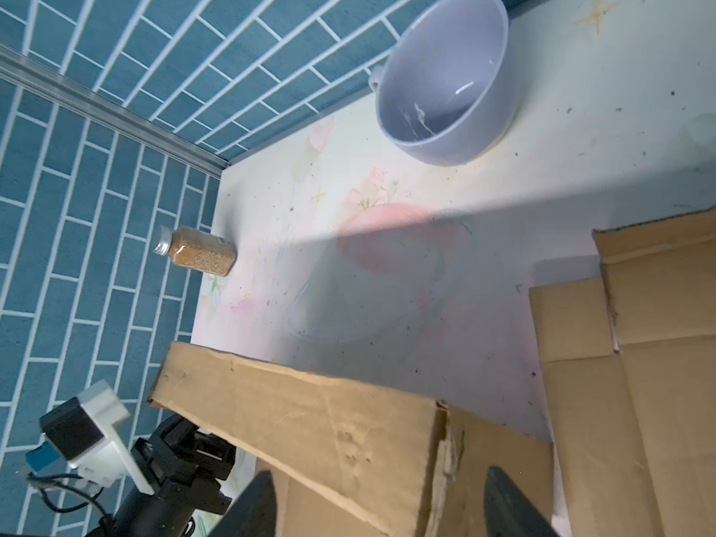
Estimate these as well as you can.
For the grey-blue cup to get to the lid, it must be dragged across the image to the left.
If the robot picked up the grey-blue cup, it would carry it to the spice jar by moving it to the left in the frame.
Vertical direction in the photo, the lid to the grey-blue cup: up.
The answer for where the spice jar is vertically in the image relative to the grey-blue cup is down.
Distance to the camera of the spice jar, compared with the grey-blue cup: farther.
